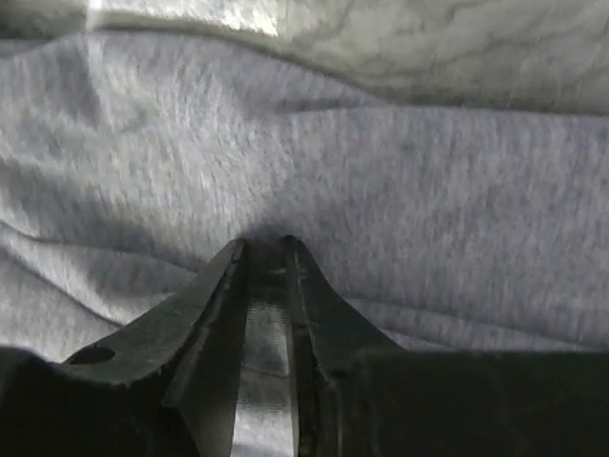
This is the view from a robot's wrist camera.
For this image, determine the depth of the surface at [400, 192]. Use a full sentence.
The surface at [400, 192] appears at a camera distance of 127mm.
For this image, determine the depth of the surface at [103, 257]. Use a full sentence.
The surface at [103, 257] appears at a camera distance of 147mm.
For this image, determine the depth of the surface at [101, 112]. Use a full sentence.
The surface at [101, 112] appears at a camera distance of 126mm.
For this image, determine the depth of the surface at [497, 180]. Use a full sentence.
The surface at [497, 180] appears at a camera distance of 121mm.
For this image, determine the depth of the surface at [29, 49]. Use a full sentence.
The surface at [29, 49] appears at a camera distance of 120mm.
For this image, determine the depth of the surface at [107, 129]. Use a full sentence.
The surface at [107, 129] appears at a camera distance of 128mm.
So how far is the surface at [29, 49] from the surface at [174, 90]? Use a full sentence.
The actual distance between the surface at [29, 49] and the surface at [174, 90] is close to 35mm.
